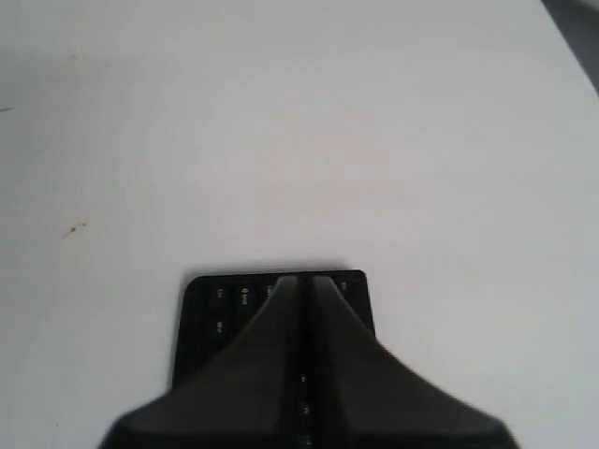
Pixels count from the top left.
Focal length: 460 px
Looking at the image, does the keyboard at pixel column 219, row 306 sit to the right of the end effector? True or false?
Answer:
false
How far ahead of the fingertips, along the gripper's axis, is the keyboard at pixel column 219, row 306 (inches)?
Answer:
7.6 in
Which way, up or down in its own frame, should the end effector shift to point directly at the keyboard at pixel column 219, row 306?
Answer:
down
